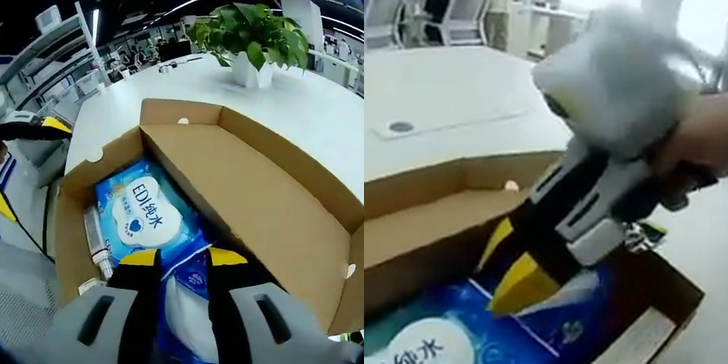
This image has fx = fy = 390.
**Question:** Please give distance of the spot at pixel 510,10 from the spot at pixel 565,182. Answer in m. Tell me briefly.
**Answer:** About 3.74 m.

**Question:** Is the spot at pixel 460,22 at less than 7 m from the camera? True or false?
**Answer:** true

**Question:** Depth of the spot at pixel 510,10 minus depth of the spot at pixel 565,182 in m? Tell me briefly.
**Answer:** Around 3.32 m deeper.

